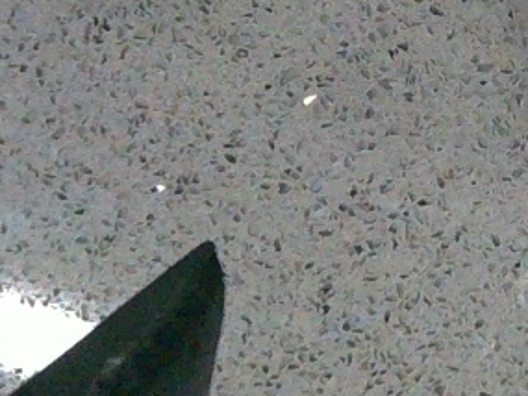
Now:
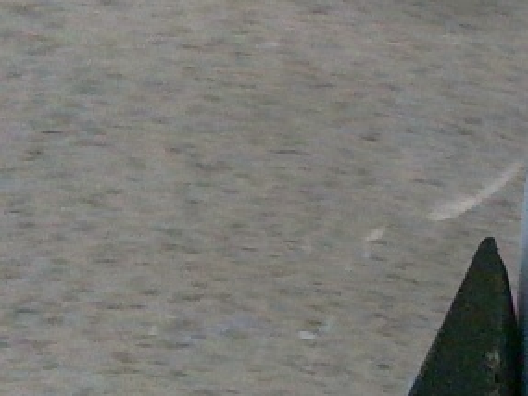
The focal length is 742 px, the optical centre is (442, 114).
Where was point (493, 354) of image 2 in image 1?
on the gripper
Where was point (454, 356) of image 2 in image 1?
on the gripper
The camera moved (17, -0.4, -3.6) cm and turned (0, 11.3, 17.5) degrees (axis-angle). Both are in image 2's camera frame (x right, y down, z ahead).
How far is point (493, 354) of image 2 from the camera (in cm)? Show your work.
Match in image 1: it moves with the camera, so can't triangulate
Depth by eye ≈ 7.4 cm
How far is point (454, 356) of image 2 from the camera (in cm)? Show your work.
Match in image 1: it moves with the camera, so can't triangulate
Depth by eye ≈ 7.4 cm
